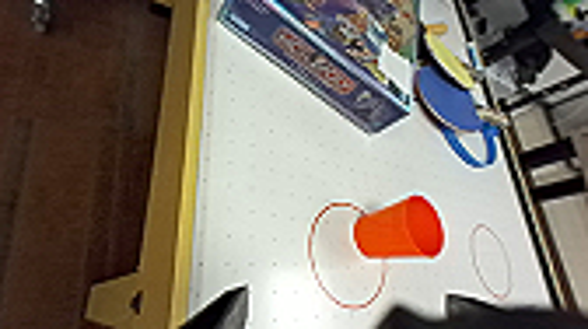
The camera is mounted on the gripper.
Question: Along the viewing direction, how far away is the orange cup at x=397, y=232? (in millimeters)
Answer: 348

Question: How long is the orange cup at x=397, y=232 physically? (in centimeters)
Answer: 10.1

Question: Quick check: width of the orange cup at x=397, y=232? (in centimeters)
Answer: 5.4

